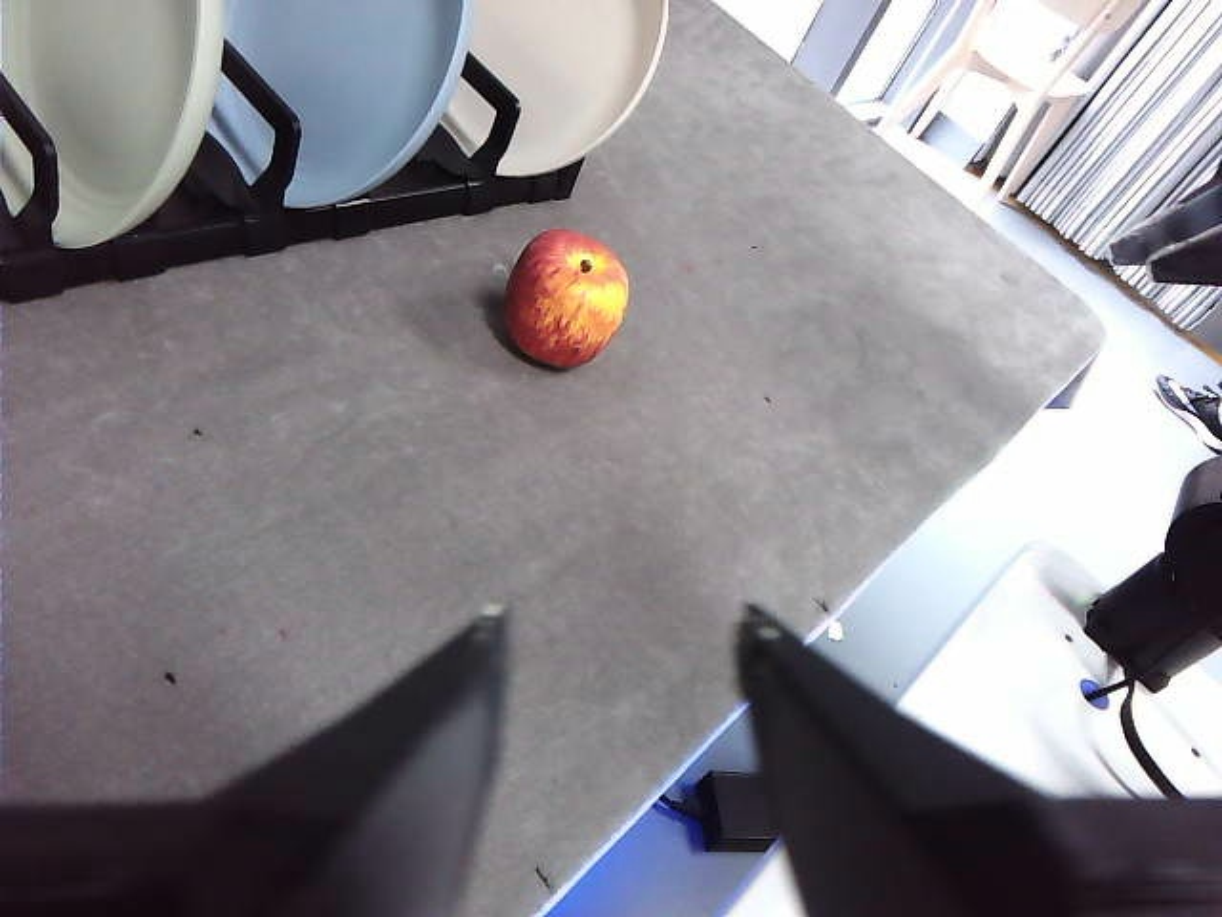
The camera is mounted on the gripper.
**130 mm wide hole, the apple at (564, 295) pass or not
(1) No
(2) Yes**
(2) Yes

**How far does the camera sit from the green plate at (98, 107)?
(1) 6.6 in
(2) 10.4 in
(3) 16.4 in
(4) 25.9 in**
(3) 16.4 in

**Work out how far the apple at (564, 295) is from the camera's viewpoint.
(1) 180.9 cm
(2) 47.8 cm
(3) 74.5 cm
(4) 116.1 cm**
(2) 47.8 cm

